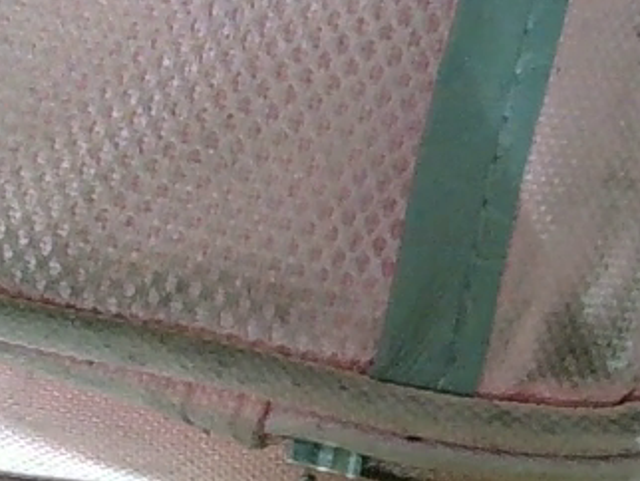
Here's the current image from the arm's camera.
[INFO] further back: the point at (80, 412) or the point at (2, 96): the point at (80, 412)
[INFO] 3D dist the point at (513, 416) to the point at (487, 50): 3.9 cm
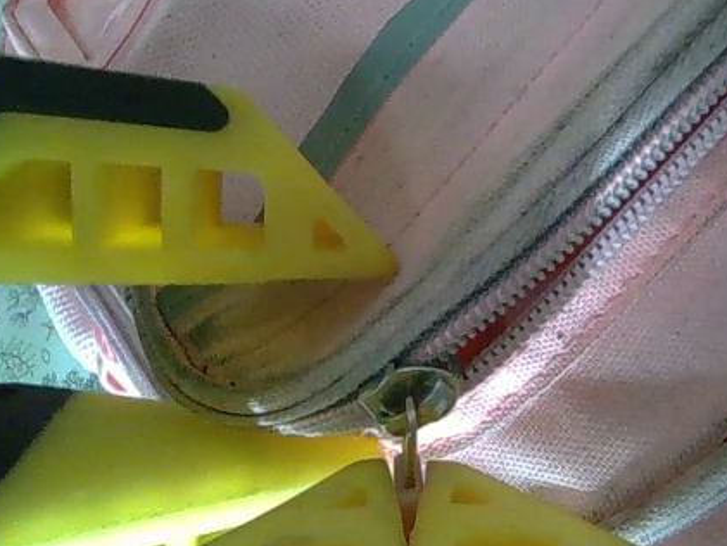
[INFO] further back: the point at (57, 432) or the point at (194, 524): the point at (57, 432)
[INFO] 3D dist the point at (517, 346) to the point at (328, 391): 2.8 cm
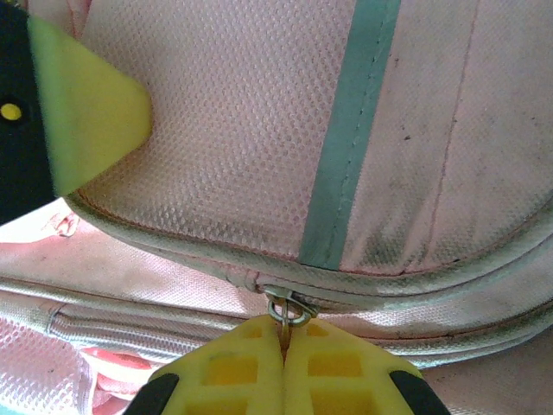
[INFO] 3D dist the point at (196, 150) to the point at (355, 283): 5.0 cm
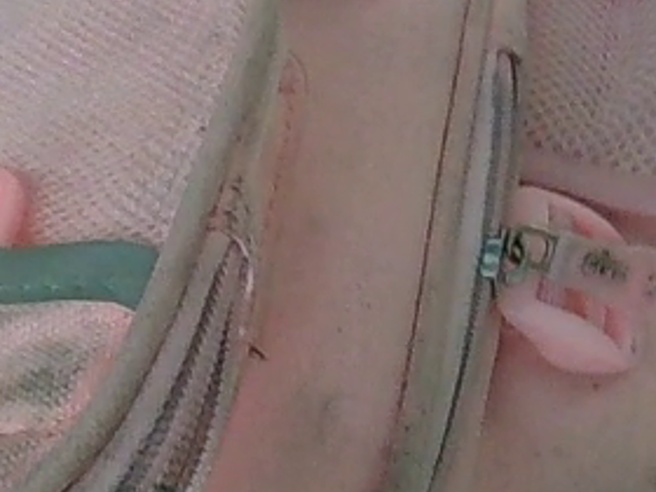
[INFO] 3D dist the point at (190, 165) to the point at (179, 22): 3.2 cm
